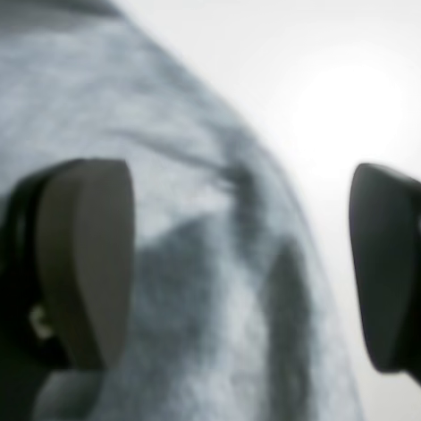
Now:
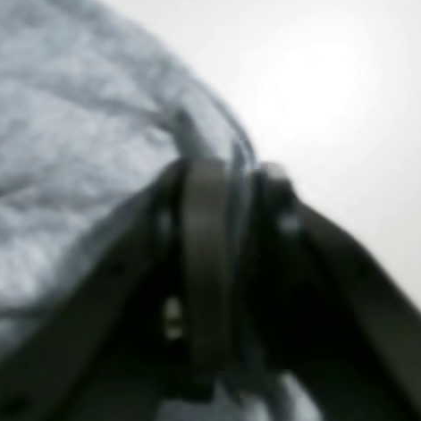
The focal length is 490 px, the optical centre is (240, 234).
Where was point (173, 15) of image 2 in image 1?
[316, 244]
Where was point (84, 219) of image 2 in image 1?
[232, 367]
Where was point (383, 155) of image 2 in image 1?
out of view
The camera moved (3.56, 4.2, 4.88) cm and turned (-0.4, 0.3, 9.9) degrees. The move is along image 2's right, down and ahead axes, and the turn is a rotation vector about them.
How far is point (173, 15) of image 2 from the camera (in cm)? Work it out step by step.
In image 1: (316, 244)
Lens distortion: small
Without the rotation = (316, 244) rotated by (0.4, -0.3, -9.9) degrees = (314, 228)
Parallax in y = 228 - 15 = 213 px
Pixels from centre = 228 - 234 = -6 px
Depth = (focal length * move down - pixels from centre * move ahead) / parallax = (490 * 4.2 - (-6) * 4.88) / 213 = (2058 - (-29.28)) / 213 = 2087.28 / 213 = 9.8 cm
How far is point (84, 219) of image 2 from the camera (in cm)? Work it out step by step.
In image 1: (232, 367)
Lens distortion: small
Without the rotation = (232, 367) rotated by (0.4, -0.3, -9.9) degrees = (252, 363)
Parallax in x = 252 - 84 = 168 px
Pixels from centre = 252 - 240 = 12 px
Depth = (focal length * move right - pixels from centre * move ahead) / parallax = (490 * 3.56 - 12 * 4.88) / 168 = (1744.4 - 58.56) / 168 = 1685.84 / 168 = 10.0 cm
